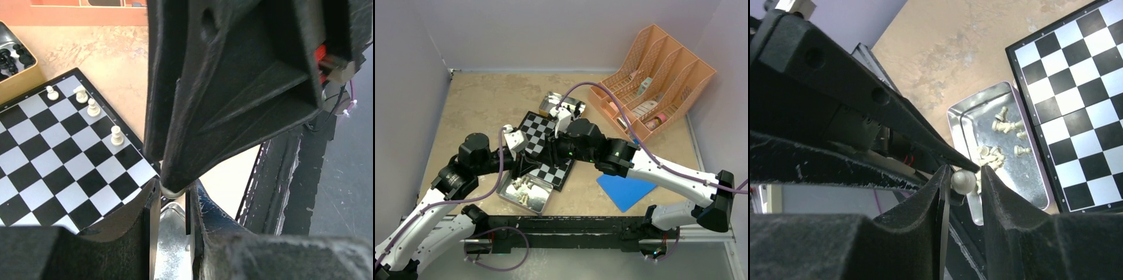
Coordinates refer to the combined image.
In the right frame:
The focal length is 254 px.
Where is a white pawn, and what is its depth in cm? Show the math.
Position in the image: (962, 181)
Opposite edges: (963, 169), (963, 195)
Size in the image = 195 - 169 = 26 px
Real size ~ 1.5 cm
Distance from the camera = focal length * real size / size in the image = 254 * 1.5 / 26 = 14.7 cm
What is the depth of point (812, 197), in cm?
61.8
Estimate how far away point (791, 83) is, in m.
0.101
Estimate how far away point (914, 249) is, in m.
0.053
